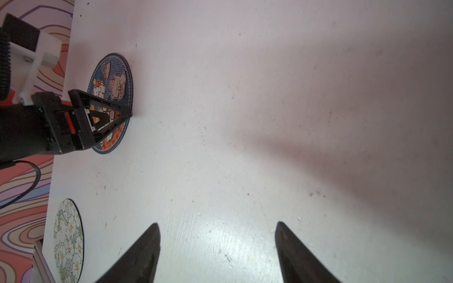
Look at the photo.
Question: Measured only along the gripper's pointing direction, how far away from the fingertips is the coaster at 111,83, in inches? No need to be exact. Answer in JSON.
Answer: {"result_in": 10}

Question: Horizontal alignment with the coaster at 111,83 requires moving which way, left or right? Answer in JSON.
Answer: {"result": "left"}

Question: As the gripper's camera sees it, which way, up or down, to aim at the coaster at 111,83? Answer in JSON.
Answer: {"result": "up"}

